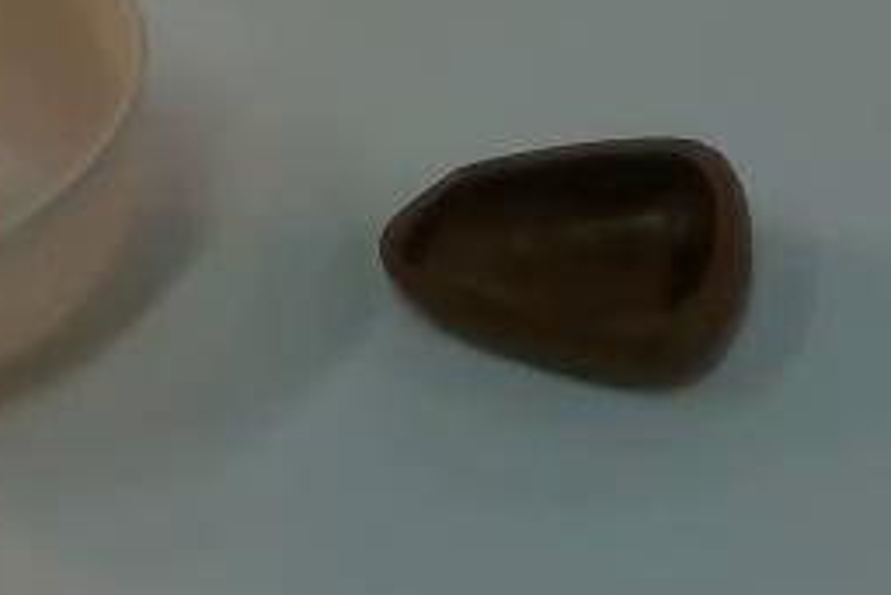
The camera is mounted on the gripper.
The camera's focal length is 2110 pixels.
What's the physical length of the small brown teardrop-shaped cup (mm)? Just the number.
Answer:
93
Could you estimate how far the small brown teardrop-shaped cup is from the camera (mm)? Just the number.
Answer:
552
